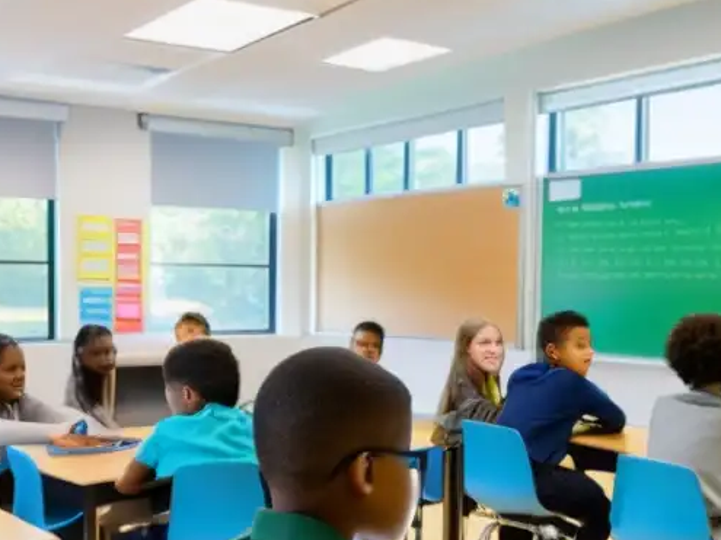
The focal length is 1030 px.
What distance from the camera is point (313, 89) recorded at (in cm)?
745

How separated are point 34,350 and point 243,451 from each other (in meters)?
4.74

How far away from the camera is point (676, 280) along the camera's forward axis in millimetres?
5454

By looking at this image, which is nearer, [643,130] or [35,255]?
[643,130]

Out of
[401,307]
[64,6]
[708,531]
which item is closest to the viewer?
[708,531]

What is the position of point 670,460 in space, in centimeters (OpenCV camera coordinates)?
(100, 61, 320)

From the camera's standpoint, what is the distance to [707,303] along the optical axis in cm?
529

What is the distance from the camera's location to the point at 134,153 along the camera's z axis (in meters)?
8.30

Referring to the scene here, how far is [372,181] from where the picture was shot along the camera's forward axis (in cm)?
822

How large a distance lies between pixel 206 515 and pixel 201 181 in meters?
5.80

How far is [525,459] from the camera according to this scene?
3.65 m

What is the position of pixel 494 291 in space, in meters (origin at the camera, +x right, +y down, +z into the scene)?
(0.88, 0.15, 6.72)

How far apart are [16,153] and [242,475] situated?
17.6ft

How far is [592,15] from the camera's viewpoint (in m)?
5.59

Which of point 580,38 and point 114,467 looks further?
point 580,38

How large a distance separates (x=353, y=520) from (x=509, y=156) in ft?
18.6

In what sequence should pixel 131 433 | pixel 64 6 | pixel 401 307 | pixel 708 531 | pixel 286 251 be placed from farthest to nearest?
pixel 286 251 > pixel 401 307 > pixel 64 6 > pixel 131 433 > pixel 708 531

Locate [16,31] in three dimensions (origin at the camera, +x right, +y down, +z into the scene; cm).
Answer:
(-184, -127, 590)

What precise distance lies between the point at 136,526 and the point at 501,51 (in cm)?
408

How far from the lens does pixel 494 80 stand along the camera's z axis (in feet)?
22.2

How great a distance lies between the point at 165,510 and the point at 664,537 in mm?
1704

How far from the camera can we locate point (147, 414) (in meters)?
4.41
